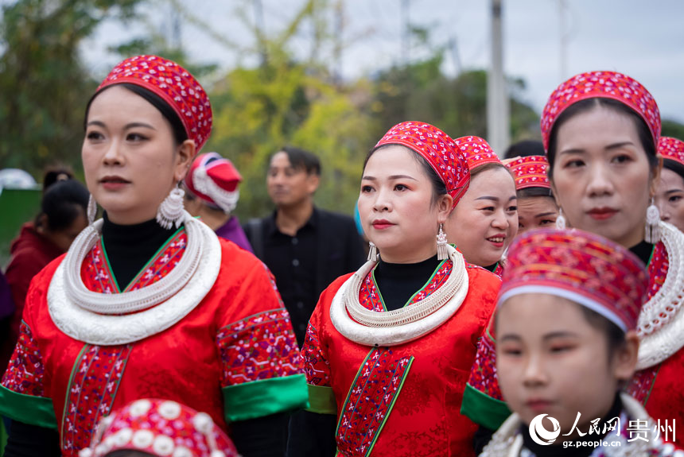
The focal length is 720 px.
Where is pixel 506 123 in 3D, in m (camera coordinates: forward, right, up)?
(9.68, 2.22, 1.42)

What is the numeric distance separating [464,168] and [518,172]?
2.59 feet

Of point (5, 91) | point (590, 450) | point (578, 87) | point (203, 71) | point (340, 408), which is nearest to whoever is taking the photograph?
point (590, 450)

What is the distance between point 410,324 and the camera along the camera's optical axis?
2.54 m

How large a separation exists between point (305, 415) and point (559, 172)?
1326mm

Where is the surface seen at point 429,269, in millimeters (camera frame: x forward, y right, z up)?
(2742, 336, -158)

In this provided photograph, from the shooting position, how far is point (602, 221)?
206 cm

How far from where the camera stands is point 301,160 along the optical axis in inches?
243

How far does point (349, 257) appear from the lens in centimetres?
585

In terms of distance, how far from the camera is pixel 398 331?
2531mm

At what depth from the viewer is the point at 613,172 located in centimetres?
205

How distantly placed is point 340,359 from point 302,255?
3243 millimetres

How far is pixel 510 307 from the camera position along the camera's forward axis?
175 centimetres

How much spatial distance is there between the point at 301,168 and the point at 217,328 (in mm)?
3975

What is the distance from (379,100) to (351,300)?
19897mm

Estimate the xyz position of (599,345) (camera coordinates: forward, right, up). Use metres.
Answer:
(1.70, 0.61, -0.28)

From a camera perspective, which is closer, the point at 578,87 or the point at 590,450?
the point at 590,450

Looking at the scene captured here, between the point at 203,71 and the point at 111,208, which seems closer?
the point at 111,208

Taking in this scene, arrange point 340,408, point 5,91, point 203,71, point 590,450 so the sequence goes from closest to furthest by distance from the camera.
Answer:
point 590,450
point 340,408
point 5,91
point 203,71

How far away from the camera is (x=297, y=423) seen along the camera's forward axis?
2742mm

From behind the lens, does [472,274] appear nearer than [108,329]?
No

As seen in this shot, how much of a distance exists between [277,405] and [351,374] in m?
0.49

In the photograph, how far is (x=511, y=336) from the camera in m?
1.73
